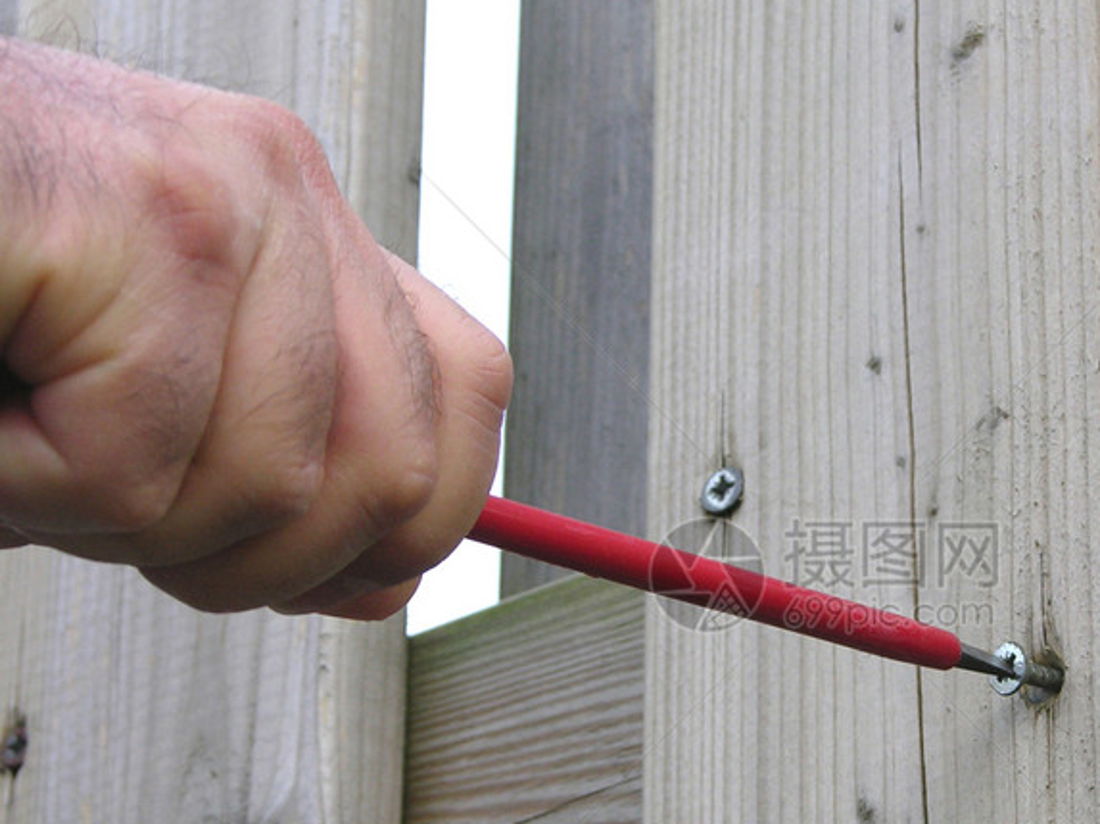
Range to the screwdriver @ 747,594, in centimeters? Leave out the unit.
64.3
